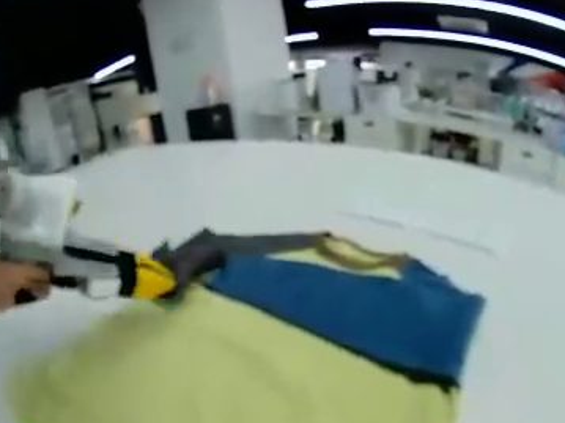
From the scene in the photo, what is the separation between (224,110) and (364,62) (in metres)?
4.688

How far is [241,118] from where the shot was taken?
2.894 m

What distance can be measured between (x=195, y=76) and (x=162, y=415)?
3.119 meters

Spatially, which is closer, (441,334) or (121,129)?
(441,334)

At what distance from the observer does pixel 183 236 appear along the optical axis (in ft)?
1.741

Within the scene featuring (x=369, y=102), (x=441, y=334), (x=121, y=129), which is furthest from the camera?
(x=121, y=129)

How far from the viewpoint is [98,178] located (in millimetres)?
1134

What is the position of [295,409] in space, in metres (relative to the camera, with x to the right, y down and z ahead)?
(0.014, 0.145, 0.215)

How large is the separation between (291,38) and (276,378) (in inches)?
280.28

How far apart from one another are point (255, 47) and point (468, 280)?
3.103 m

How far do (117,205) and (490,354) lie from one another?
0.806 m

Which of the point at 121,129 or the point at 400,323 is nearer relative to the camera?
the point at 400,323

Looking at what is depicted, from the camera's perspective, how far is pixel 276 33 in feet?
10.389

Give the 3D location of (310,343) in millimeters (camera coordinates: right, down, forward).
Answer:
(28, 118, 283)

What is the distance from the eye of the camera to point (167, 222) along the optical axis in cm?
60.1

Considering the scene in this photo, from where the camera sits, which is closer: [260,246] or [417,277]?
[417,277]

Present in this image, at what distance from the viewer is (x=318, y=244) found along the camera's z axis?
458 millimetres

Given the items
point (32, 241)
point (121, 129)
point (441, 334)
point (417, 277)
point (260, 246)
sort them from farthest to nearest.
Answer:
point (121, 129), point (260, 246), point (417, 277), point (441, 334), point (32, 241)

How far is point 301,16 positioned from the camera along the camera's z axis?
568.5cm

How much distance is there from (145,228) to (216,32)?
2660mm

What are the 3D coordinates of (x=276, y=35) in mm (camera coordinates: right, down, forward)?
(10, -1882, 3162)

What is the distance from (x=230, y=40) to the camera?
267.4 centimetres

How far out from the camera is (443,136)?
4477 mm
